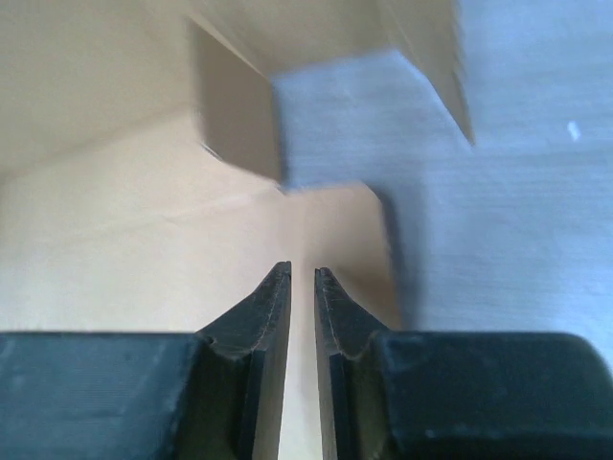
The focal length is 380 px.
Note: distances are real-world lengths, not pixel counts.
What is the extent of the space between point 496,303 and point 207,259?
0.140 m

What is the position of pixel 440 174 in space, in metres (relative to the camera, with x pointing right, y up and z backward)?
(0.057, 0.023, -0.160)

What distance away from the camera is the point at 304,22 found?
0.536 ft

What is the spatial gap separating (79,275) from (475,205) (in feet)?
0.780

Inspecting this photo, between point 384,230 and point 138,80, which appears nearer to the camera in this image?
point 384,230

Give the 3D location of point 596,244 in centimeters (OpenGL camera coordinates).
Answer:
(10.6, -0.6, -13.6)

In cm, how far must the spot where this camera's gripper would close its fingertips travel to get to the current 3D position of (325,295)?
4.1

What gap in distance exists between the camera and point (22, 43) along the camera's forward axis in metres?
0.157

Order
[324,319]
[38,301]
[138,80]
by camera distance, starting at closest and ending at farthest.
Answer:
[324,319]
[138,80]
[38,301]

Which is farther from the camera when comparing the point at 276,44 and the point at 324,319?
the point at 276,44

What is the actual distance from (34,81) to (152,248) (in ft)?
0.329

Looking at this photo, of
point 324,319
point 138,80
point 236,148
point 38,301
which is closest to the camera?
point 324,319

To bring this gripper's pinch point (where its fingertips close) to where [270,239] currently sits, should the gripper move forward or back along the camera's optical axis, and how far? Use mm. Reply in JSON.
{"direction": "forward", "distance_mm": 39}

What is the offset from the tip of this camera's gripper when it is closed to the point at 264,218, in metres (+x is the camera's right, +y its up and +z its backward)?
(-0.019, 0.023, -0.041)

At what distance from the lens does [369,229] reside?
0.555 feet

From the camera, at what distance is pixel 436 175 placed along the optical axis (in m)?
0.161

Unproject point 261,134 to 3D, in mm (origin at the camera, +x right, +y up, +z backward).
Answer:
(-22, 45, -180)

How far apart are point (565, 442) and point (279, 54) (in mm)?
186

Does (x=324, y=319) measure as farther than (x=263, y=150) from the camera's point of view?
No

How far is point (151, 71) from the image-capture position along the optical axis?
0.597 feet

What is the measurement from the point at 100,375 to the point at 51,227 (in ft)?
0.901

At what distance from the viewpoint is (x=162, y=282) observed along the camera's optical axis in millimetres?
212

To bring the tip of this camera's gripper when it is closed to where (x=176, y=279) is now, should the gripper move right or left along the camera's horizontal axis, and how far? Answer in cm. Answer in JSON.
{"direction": "left", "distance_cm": 7.0}

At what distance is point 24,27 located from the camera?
0.149 meters

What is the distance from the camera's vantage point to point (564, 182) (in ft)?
0.466

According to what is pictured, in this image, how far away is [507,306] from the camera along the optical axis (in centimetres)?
14.6

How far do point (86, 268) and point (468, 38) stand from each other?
0.250 metres
